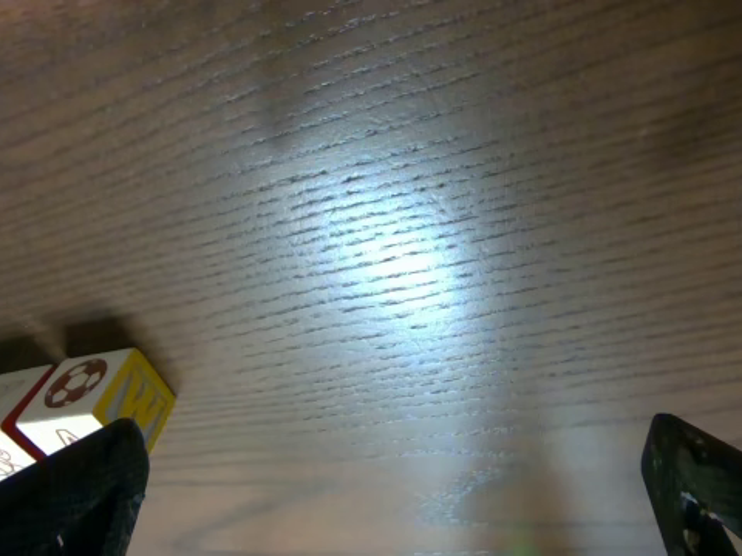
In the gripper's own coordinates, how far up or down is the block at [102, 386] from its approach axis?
2.8 centimetres down
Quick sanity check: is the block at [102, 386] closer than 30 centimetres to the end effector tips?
yes
